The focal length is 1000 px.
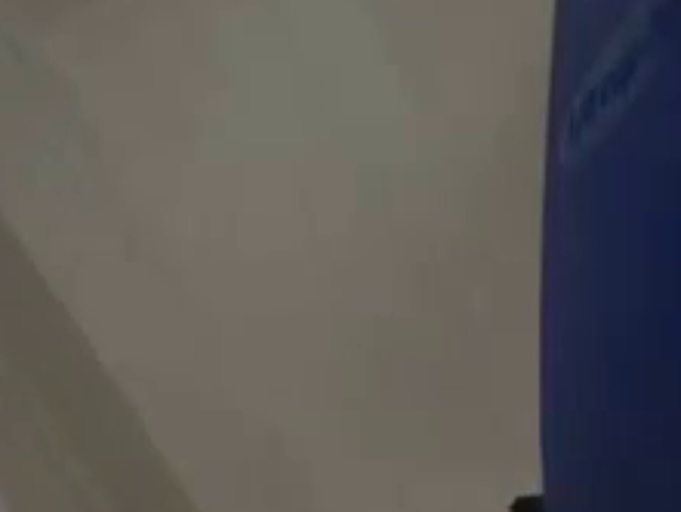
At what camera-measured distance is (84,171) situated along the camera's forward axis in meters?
0.167

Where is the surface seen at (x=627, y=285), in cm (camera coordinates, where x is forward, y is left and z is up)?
(6.9, -2.0, -0.2)

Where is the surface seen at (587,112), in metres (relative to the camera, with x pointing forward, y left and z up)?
(0.076, -0.019, 0.011)

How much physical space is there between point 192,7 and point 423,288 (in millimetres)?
54

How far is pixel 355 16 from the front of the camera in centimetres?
15.6

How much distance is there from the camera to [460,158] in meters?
0.153

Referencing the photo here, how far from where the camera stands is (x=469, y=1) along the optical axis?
5.96 inches

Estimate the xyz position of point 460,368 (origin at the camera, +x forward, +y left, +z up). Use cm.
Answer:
(15.4, -1.9, -1.7)

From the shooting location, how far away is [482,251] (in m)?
0.153

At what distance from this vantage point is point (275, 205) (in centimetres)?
16.0

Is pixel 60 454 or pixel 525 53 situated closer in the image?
pixel 525 53

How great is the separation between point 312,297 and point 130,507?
0.046 metres

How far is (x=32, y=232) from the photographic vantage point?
169 millimetres

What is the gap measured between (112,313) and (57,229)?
15mm

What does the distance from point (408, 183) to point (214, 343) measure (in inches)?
1.57

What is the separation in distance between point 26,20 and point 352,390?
74 millimetres

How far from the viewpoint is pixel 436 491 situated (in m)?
0.156

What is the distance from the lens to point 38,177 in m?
0.169

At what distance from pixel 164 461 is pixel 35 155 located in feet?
0.168

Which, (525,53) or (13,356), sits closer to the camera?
(525,53)
